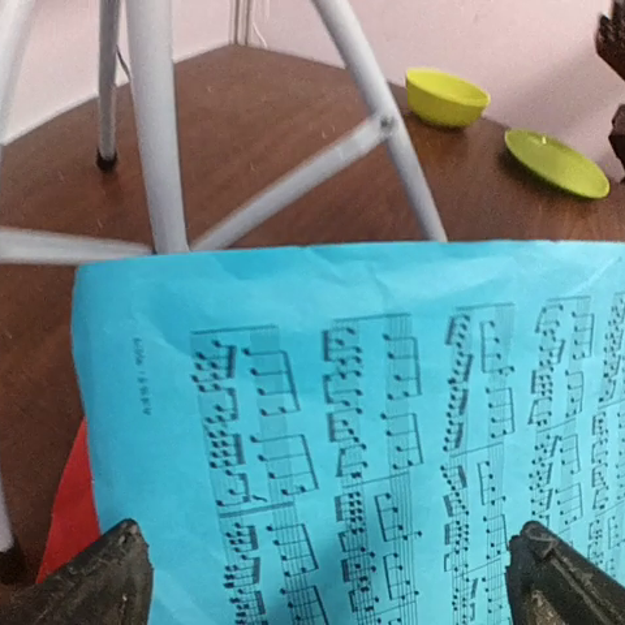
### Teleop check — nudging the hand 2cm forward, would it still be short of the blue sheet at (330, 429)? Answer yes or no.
Yes

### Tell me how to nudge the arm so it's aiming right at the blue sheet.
Left 0.0cm and up 1.0cm

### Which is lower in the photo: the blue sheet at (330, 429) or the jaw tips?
The jaw tips

